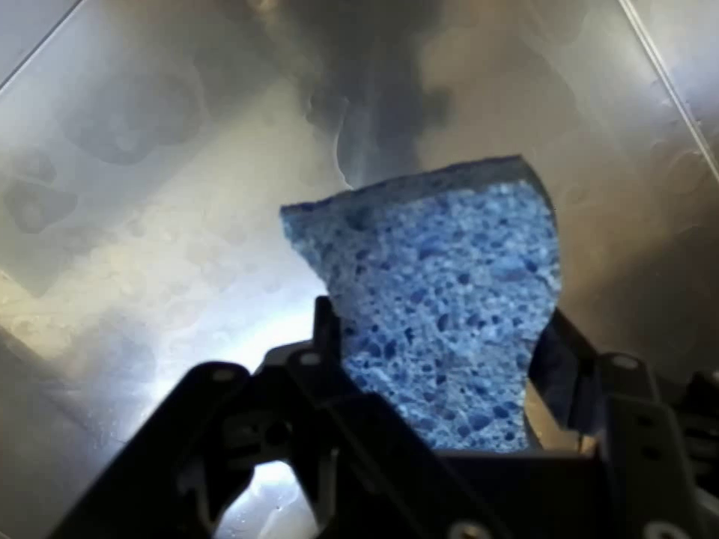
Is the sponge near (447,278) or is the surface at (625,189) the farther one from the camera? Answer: The surface at (625,189), by depth.
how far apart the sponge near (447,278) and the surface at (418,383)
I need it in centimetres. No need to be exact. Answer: Estimated: 3 cm.
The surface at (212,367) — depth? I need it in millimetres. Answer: About 115 mm.
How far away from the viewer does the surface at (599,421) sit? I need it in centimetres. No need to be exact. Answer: The depth is 10 cm.
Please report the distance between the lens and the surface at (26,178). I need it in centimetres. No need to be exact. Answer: 31 cm from the camera.
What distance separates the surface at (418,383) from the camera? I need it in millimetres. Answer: That's 156 mm.
